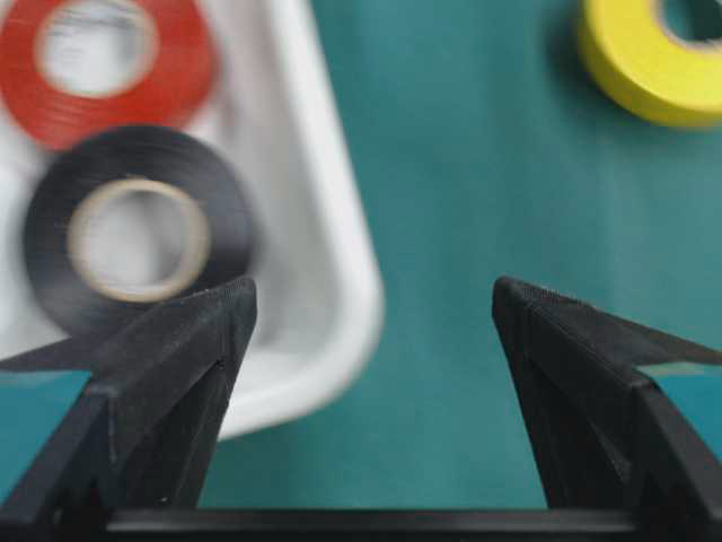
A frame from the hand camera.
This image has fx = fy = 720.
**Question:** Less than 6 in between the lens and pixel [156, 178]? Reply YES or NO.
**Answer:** NO

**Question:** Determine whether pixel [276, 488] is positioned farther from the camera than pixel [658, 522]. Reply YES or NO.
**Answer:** YES

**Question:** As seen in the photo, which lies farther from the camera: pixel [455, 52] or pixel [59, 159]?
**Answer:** Pixel [455, 52]

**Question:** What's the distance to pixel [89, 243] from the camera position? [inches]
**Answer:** 8.4 in

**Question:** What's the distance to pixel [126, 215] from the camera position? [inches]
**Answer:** 9.2 in

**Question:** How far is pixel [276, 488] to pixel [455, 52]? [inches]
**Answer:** 6.3 in

